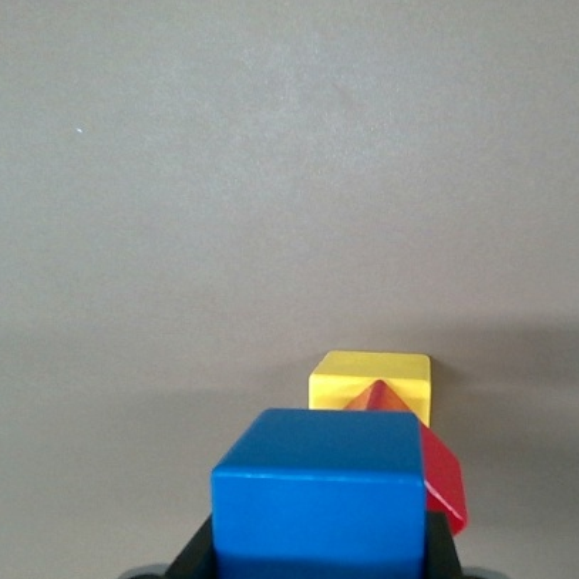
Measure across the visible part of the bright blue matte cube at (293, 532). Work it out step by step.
Actual size ≈ 5.1 cm
Edge pixels: (214, 531), (424, 536)
Size in the image = √((424 - 214)² + (536 - 531)²) = 210 px
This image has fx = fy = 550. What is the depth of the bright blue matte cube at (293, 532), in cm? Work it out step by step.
Depth = focal length × actual size / size in the image = 550 × 5.1 / 210 = 13.4 cm
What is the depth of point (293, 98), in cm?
24.7
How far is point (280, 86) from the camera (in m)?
0.246
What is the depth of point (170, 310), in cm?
27.2
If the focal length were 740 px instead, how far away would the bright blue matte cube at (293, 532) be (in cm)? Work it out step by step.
Depth = focal length × actual size / size in the image = 740 × 5.1 / 210 = 18.0 cm
